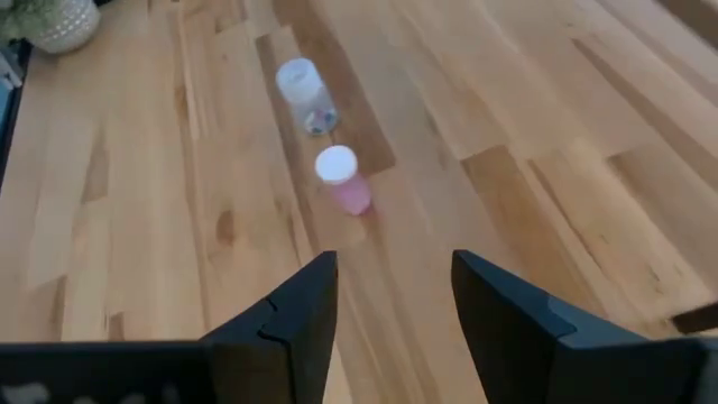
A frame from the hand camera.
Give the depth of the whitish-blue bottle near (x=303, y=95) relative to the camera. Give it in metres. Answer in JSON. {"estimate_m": 0.283}
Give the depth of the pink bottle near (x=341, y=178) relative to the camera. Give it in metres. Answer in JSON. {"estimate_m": 0.231}
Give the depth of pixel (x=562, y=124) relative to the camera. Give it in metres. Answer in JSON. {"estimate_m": 0.278}
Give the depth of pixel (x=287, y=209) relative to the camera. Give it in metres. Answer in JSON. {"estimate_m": 0.301}
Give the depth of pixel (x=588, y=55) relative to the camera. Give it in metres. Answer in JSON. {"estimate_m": 0.300}
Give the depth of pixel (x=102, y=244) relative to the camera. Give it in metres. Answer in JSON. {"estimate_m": 0.328}
